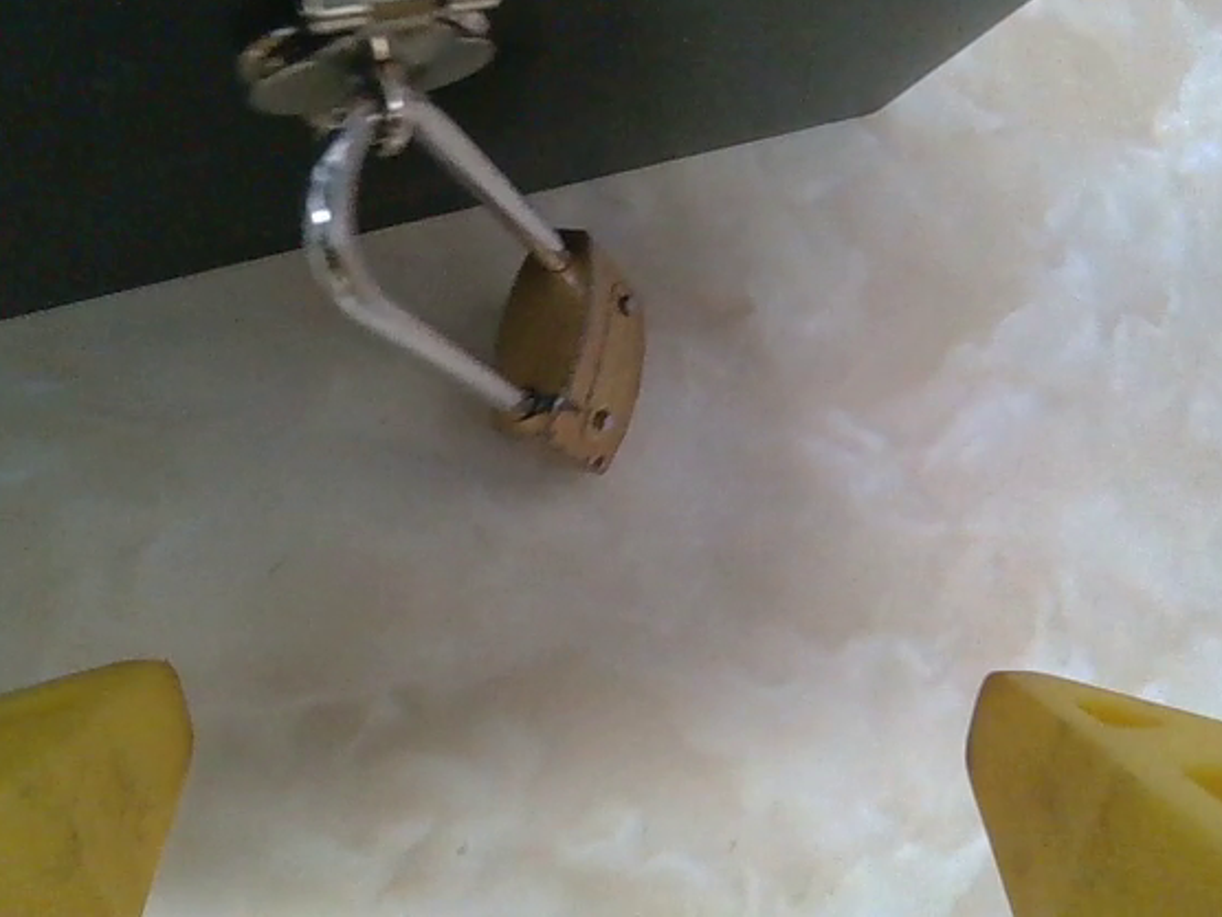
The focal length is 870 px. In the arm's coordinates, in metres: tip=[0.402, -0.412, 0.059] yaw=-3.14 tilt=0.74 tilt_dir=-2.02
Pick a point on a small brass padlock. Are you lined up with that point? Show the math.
Small brass padlock: at (576, 350)
Spot straight below the gripper: (482, 670)
Error right in the image: about 0.005 m
Error up in the image: about 0.044 m
Image right, in the arm's axes = (cos(yaw), sin(yaw)) = (cos(-3.14), sin(-3.14)) = (-1.000, -0.002)
Image up, in the arm's axes = (-sin(yaw), cos(yaw)) = (0.002, -1.000)
Move = error right * image right + error up * image up = 0.005 * (-1.000, -0.002) + 0.044 * (0.002, -1.000) = (-0.005, -0.044) m
Goal = tip + move = (0.402, -0.412) + (-0.005, -0.044) = (0.397, -0.456) m
Distance to move = sqrt((-0.005)^2 + (-0.044)^2) = 0.044 m
Lined up (within 0.02 m)? 0.044 >= 0.02, so no
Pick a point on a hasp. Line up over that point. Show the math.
Hasp: at (379, 49)
Spot straight below the gripper: (482, 670)
Error right in the image: about -0.028 m
Error up in the image: about 0.057 m
Image right, in the arm's axes = (cos(yaw), sin(yaw)) = (cos(-3.14), sin(-3.14)) = (-1.000, -0.002)
Image up, in the arm's axes = (-sin(yaw), cos(yaw)) = (0.002, -1.000)
Move = error right * image right + error up * image up = -0.028 * (-1.000, -0.002) + 0.057 * (0.002, -1.000) = (0.028, -0.057) m
Goal = tip + move = (0.402, -0.412) + (0.028, -0.057) = (0.430, -0.469) m
Distance to move = sqrt(0.028^2 + (-0.057)^2) = 0.064 m
Lined up before the move (within 0.02 m)? 0.064 >= 0.02, so no
